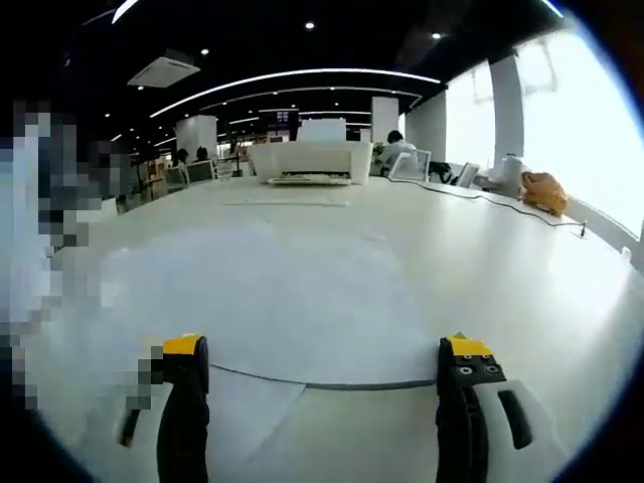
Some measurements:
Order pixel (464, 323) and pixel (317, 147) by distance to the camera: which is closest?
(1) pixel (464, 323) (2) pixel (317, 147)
1

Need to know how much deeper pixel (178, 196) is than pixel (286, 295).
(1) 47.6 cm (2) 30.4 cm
1

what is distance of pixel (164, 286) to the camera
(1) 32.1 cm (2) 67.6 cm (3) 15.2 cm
3

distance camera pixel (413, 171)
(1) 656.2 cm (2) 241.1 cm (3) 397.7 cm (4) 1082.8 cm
2

